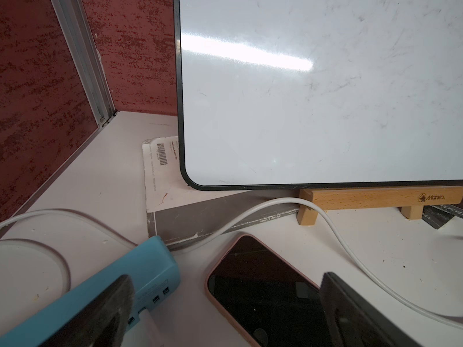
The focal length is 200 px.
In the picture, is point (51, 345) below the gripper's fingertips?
Yes.

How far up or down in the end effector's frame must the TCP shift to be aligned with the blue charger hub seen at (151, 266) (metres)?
Shift 0.042 metres down.

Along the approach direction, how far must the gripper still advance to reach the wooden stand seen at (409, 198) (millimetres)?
About 121 millimetres along the axis.

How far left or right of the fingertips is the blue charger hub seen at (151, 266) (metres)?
I'd say 0.059 metres left.

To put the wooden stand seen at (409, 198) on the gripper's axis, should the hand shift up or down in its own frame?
Go down.

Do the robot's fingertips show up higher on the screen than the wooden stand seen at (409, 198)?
No.

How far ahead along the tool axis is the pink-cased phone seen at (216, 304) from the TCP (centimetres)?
Roughly 4.2 centimetres.

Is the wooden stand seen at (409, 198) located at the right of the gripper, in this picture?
yes

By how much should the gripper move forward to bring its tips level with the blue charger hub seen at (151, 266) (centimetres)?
The blue charger hub seen at (151, 266): 4.2 centimetres.

